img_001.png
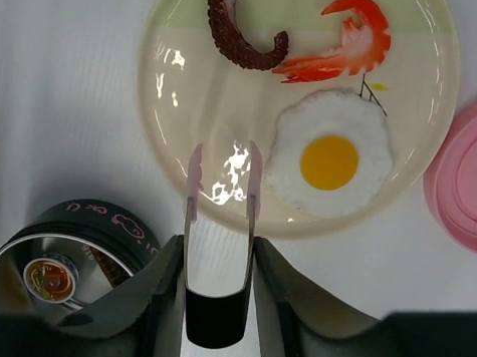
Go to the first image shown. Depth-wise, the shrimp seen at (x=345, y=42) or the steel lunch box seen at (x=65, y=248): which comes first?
The shrimp
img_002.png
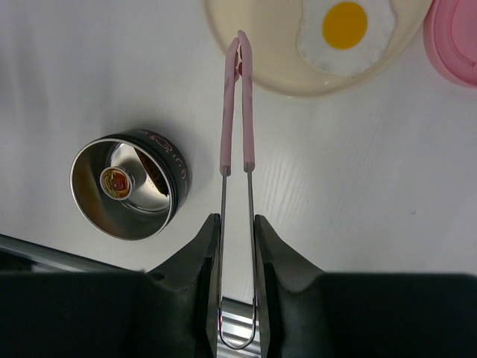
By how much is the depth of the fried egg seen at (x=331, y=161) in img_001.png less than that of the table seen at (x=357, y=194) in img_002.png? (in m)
0.061 metres
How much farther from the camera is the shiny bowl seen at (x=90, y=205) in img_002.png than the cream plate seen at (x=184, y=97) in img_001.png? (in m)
0.068 metres
